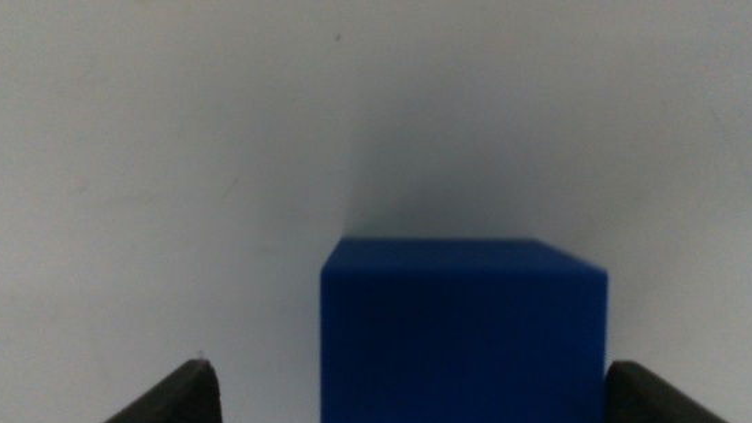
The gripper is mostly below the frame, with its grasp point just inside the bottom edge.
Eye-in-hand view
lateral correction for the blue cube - right
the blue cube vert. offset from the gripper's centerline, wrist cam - up by 22mm
